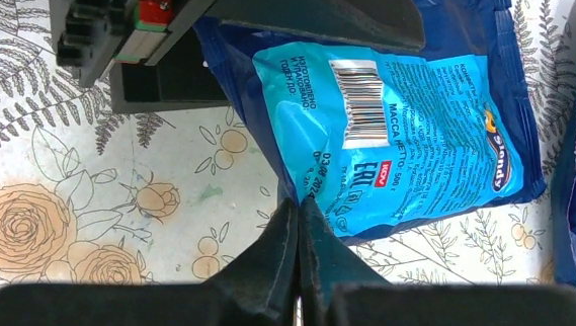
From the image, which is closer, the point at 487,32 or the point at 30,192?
the point at 30,192

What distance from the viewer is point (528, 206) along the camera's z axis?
24.9 centimetres

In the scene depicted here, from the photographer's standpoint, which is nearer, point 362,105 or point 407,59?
point 362,105

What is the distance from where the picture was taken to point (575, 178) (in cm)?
22.6

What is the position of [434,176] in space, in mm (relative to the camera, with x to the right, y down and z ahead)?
(57, 5, 168)

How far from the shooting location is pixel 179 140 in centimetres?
20.6

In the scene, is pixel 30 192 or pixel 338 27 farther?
pixel 30 192

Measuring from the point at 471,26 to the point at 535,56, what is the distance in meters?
0.07

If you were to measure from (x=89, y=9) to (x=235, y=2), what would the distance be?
0.131 feet

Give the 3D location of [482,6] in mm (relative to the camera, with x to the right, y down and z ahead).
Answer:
(98, -79, 216)

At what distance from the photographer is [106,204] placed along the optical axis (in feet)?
0.65

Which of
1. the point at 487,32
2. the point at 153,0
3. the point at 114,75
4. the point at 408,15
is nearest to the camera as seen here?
the point at 153,0

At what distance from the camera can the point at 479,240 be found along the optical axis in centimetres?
24.1

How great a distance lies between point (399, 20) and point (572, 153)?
0.16 m

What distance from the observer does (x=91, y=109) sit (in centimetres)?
19.7

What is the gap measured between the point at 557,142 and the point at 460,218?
80 millimetres

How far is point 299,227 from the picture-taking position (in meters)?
0.12

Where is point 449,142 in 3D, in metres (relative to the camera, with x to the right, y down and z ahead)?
(0.064, -0.008, 0.172)

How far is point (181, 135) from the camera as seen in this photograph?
0.21m

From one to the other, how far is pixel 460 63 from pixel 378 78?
0.06m

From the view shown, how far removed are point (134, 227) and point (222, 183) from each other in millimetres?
44

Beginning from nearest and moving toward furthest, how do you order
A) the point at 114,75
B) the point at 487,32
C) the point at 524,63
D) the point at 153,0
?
the point at 153,0 < the point at 114,75 < the point at 487,32 < the point at 524,63

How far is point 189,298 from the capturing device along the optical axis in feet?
0.11
